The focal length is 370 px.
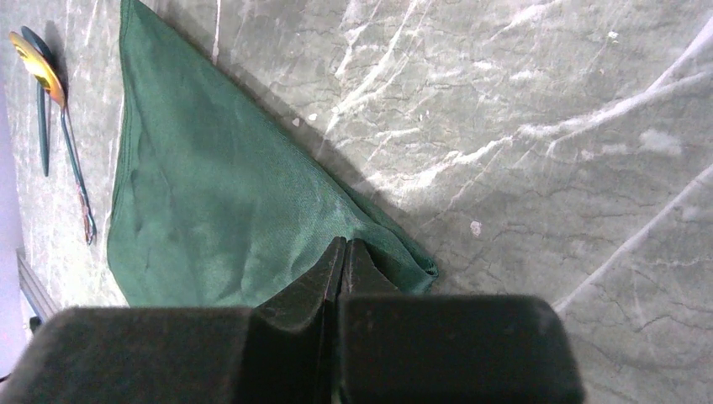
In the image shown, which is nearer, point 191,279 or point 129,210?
point 191,279

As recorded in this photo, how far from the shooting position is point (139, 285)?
310mm

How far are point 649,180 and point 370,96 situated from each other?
9.3cm

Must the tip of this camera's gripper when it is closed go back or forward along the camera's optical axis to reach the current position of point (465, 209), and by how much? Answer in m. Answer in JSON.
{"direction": "back", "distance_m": 0.024}

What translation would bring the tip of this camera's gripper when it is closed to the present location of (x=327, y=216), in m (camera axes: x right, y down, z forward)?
(-0.010, -0.011, 0.012)

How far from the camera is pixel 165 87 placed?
0.751ft

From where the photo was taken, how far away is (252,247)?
0.656 ft

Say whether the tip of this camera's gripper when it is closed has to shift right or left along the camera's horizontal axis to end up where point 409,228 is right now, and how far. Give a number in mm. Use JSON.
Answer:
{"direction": "right", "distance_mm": 23}

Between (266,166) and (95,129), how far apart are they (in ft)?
0.78

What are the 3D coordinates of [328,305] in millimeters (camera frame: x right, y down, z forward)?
(-8, 23, 79)

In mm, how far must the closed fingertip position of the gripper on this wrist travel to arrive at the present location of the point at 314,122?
57

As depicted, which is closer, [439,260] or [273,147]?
[439,260]

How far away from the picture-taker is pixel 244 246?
8.06 inches

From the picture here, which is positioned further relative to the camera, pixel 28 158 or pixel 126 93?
pixel 28 158

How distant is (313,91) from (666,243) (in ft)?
0.44

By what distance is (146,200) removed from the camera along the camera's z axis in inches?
10.79

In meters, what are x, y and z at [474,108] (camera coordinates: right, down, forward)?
(0.036, -0.030, 0.118)

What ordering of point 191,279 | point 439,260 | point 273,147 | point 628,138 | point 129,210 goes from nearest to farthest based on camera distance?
point 628,138, point 439,260, point 273,147, point 191,279, point 129,210

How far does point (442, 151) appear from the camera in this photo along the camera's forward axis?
0.416 ft

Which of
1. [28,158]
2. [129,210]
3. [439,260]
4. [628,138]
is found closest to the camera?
[628,138]

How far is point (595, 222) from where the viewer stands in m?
0.10

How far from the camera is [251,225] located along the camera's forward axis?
0.648ft

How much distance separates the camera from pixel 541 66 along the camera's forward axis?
105 mm

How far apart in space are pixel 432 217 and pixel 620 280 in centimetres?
5.9

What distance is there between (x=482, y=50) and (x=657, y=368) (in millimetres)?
103

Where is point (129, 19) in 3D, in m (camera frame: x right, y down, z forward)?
(-0.158, -0.122, 0.243)
